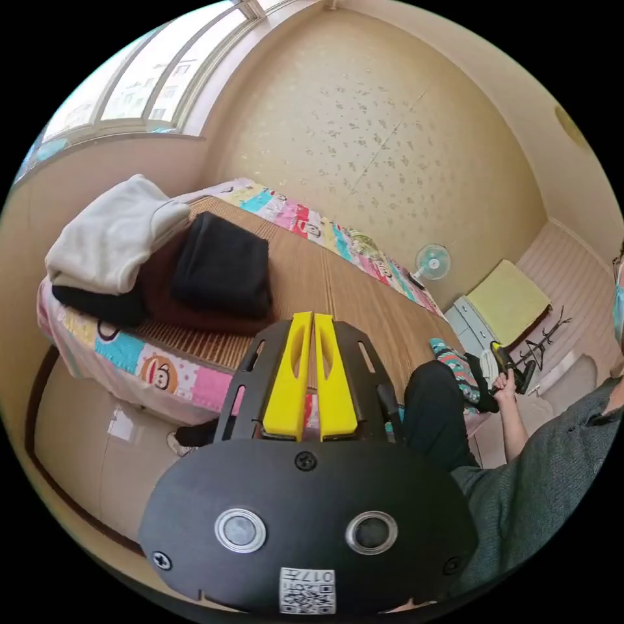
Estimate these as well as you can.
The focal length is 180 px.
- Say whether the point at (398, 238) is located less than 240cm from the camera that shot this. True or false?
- true
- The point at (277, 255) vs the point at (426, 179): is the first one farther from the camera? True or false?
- false
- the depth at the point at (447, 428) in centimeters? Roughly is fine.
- approx. 33cm
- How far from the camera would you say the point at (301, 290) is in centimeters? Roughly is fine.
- approx. 59cm
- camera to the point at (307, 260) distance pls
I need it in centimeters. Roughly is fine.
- approx. 76cm
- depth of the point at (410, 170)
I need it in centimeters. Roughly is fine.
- approx. 120cm
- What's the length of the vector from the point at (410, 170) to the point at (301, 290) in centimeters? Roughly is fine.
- approx. 166cm
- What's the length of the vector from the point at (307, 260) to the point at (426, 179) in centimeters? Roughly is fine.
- approx. 158cm
